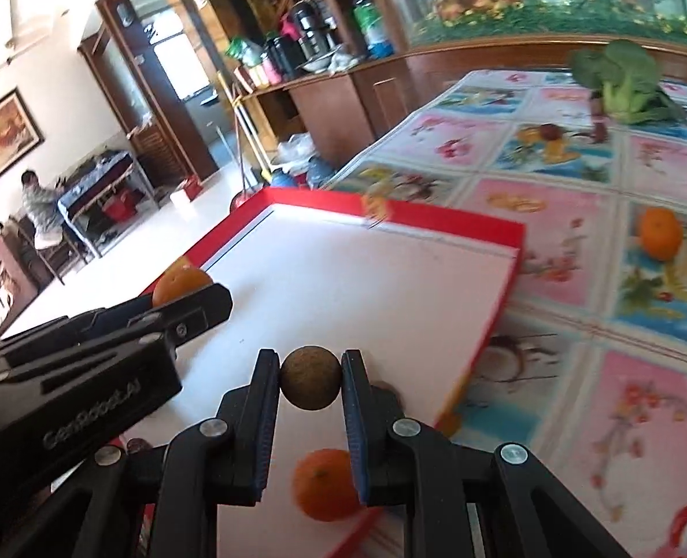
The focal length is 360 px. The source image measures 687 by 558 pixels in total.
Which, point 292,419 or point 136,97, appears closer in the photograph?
point 292,419

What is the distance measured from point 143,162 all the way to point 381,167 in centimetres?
447.7

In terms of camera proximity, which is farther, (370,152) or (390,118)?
(390,118)

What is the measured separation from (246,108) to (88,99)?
3.511m

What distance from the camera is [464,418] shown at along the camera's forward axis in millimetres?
161

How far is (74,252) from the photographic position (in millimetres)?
3063

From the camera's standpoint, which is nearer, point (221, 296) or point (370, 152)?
point (221, 296)

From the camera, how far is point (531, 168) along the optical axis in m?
0.299

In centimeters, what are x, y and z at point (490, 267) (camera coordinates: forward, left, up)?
(22.4, -9.8, 0.7)

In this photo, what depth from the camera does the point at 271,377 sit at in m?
0.104

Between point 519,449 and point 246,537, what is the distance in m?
0.136

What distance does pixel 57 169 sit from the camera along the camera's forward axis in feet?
11.246

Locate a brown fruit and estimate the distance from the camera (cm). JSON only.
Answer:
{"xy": [311, 375], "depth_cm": 11.6}

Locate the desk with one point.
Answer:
(661, 397)

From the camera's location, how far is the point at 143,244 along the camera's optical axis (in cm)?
271.9

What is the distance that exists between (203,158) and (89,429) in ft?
12.696

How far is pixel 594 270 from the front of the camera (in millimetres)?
193

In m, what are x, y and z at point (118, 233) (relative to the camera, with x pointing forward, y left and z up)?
(3.267, 2.405, 0.482)

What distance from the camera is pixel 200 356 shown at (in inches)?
9.41
